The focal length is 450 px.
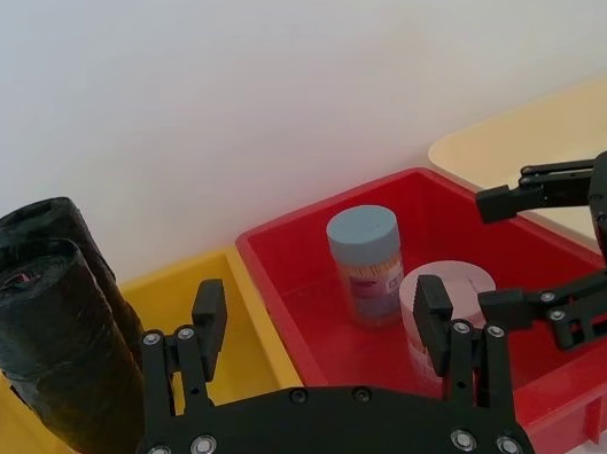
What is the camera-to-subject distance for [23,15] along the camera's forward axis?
0.952 ft

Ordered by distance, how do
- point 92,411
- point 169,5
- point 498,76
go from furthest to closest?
1. point 498,76
2. point 169,5
3. point 92,411

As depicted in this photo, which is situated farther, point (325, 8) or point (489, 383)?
point (325, 8)

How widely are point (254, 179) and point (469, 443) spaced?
31.3cm

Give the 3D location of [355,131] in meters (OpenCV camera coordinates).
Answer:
(0.047, -0.088, 0.416)

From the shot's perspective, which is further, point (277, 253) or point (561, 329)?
point (277, 253)

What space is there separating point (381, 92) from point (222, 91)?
0.15 meters

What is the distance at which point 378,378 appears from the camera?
302mm

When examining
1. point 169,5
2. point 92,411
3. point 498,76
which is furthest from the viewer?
point 498,76

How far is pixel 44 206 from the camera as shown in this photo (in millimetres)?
260

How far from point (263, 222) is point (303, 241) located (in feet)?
0.15

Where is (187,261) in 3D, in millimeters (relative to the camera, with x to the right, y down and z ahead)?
(-92, 28, 357)

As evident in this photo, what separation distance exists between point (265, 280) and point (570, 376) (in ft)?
0.63

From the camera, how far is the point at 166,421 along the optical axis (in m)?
0.12

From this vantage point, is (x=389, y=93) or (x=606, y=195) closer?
(x=606, y=195)

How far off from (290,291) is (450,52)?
26.8 centimetres

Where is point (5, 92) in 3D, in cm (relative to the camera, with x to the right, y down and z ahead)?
(-19.7, -8.9, 29.8)

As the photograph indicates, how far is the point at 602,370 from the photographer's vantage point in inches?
7.35

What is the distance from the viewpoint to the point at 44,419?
7.82 inches

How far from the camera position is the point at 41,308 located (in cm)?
17.1

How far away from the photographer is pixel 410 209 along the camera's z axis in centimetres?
41.2

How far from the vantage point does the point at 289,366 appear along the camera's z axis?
242 mm

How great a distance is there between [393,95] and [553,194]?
0.758 ft
